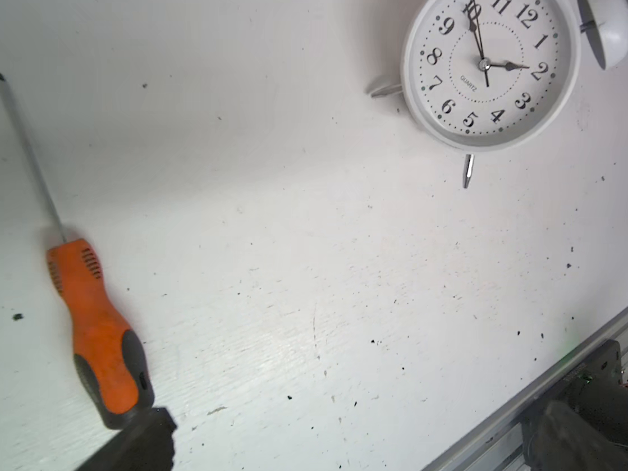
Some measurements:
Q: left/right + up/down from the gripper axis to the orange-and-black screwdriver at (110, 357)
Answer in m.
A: 0.109 m left / 0.043 m down.
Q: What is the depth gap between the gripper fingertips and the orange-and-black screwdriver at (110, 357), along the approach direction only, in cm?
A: 6.0 cm.
